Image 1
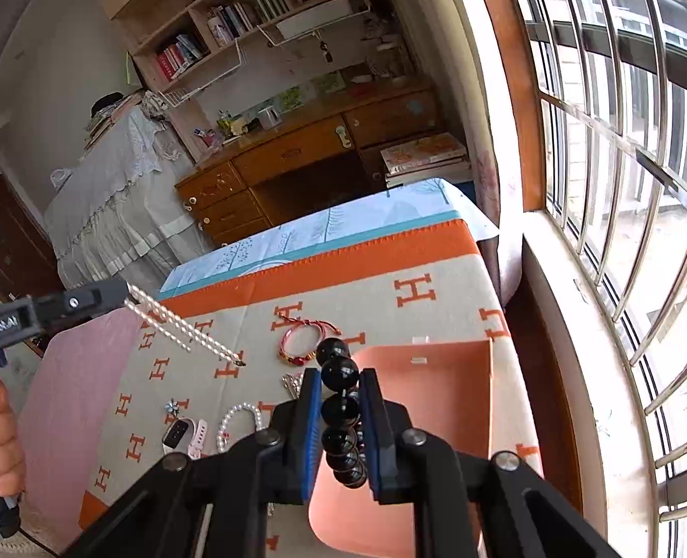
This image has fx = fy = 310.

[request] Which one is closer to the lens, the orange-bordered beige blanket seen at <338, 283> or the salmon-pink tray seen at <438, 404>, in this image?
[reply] salmon-pink tray
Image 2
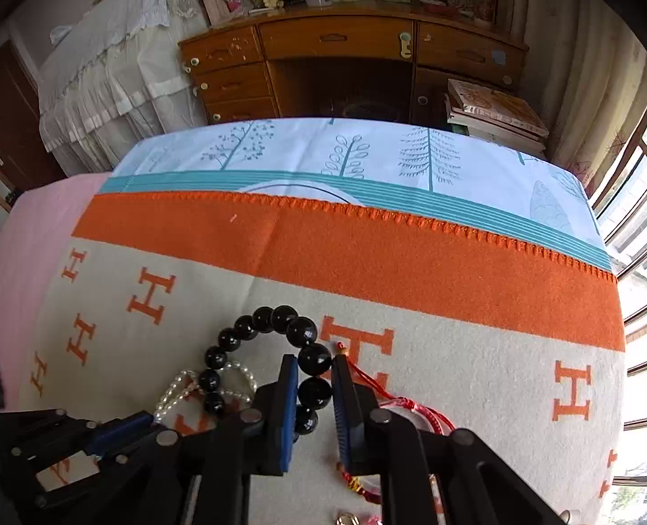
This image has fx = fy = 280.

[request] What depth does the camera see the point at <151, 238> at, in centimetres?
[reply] 23.1
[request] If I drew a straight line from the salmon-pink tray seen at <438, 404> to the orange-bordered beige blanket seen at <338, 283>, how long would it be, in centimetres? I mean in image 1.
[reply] 22.4
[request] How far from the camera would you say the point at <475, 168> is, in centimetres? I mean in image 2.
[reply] 23.4
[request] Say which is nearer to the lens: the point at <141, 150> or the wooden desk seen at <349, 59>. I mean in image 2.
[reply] point at <141, 150>
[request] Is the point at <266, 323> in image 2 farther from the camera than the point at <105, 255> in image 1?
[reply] No
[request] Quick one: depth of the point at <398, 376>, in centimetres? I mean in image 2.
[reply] 15.0
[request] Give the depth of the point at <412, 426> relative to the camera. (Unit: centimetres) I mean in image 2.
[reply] 6.5
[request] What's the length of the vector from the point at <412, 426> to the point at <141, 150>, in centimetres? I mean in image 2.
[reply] 47.6
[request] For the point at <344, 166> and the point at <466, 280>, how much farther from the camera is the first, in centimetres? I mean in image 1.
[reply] 97.1
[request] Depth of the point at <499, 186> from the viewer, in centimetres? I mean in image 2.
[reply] 22.0
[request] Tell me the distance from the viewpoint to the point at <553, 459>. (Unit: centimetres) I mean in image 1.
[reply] 57.3
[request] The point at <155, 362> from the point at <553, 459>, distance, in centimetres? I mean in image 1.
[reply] 96.7
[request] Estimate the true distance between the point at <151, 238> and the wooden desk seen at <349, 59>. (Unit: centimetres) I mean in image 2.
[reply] 88.0
